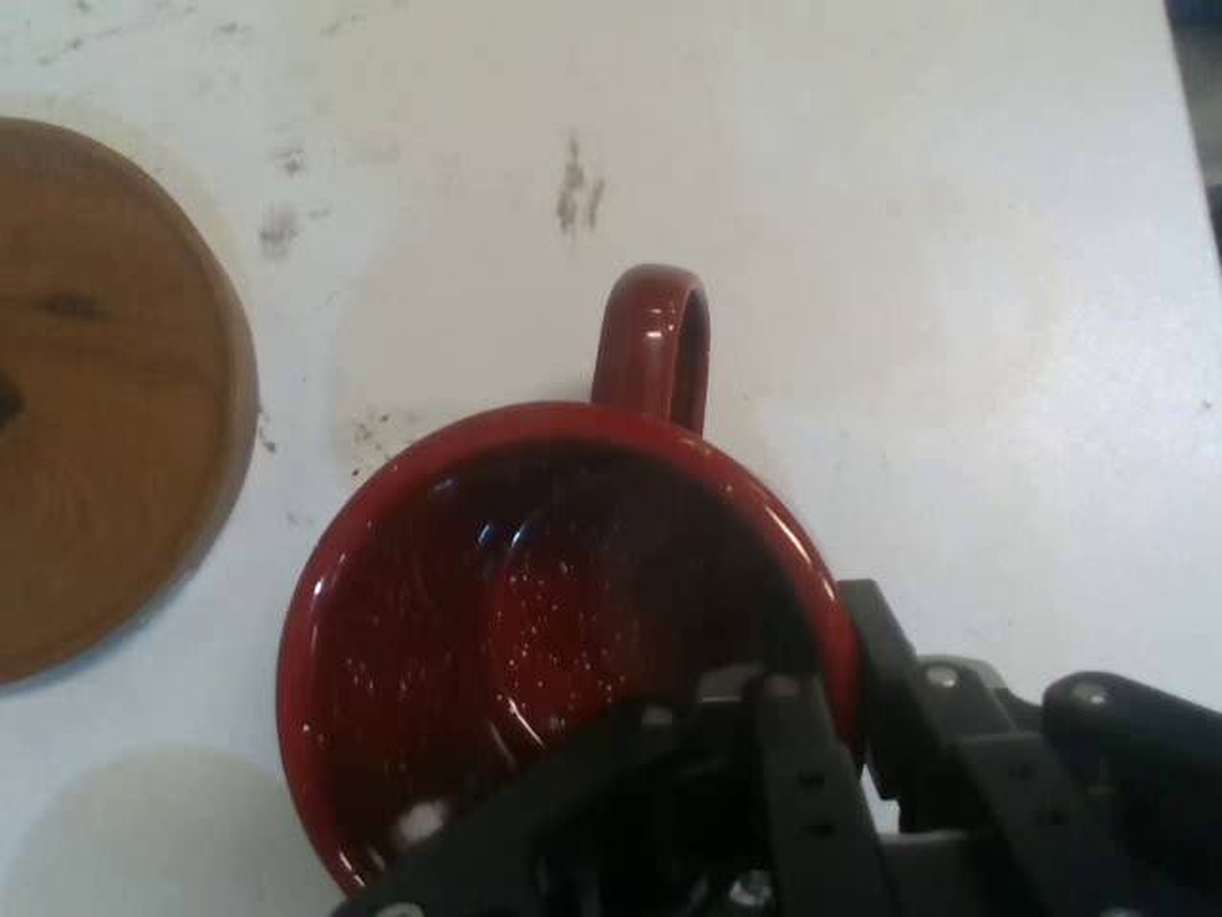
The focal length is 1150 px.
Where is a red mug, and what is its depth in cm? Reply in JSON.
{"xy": [548, 562], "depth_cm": 23.2}
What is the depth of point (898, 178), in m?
0.296
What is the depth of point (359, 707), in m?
0.192
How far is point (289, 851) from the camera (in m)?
0.291
